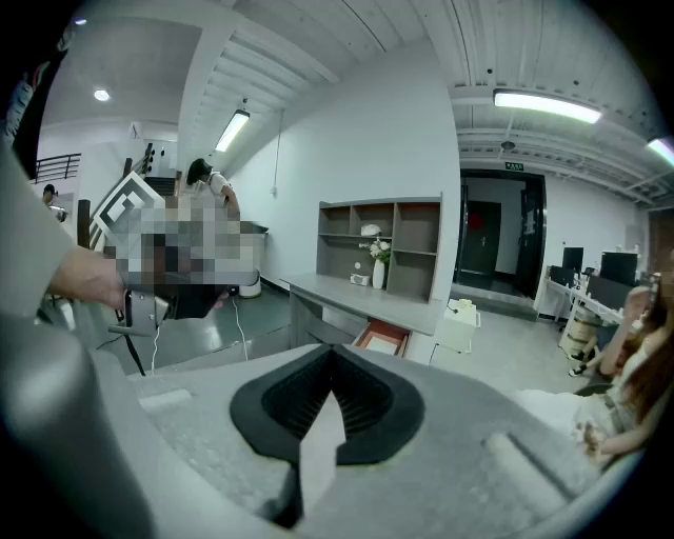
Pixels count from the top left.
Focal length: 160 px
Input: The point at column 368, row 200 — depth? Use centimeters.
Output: 96.2 cm
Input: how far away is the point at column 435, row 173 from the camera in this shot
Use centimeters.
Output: 76.5 cm
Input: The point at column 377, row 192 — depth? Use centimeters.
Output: 102.7 cm
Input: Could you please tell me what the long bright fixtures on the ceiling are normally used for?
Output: They are normally used to light up the room.
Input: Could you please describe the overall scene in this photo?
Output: This is a wide, fisheye view of an indoor room with white walls and bright ceiling lights. A grey desk with a shelf unit stands near the middle, with a gripper in the foreground and a doorway behind to the right. A few people are around the room, and part of the picture on the left is pixelated.
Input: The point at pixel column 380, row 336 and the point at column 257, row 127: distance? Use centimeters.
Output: 341.4 cm
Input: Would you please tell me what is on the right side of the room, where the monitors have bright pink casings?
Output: The monitors on the right are actually black rather than pink, and they stand on a white desk.
